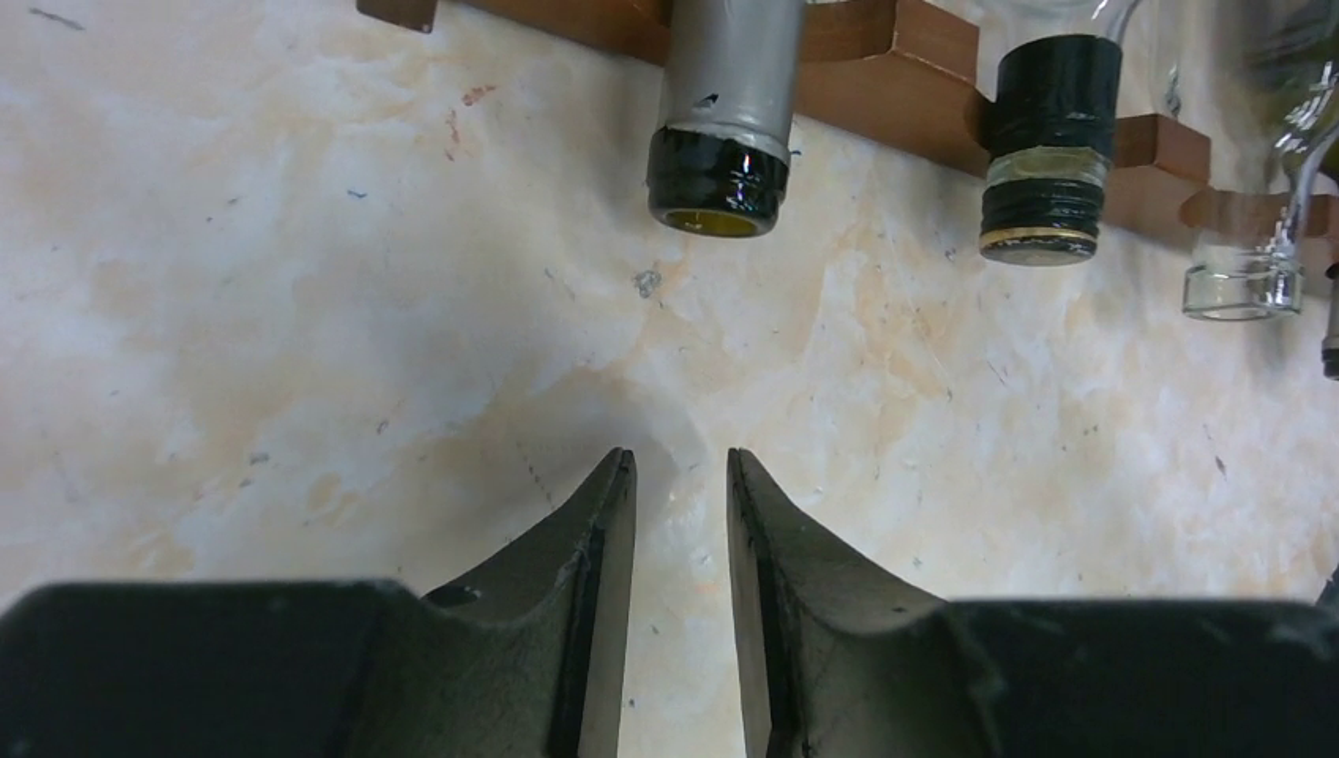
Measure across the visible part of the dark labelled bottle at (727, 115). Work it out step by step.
True size: about 2.6 cm
Endpoints: (660, 109), (790, 121)
Size in the image = sqrt((790 - 660)^2 + (121 - 109)^2) = 131 px
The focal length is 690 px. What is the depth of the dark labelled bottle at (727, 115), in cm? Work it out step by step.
Depth = focal length * true size / size in the image = 690 * 2.6 / 131 = 13.7 cm
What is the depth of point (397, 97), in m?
0.144
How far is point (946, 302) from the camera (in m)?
0.207
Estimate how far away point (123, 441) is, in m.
0.120
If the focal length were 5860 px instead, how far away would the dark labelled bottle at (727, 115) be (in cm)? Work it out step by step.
Depth = focal length * true size / size in the image = 5860 * 2.6 / 131 = 116.3 cm
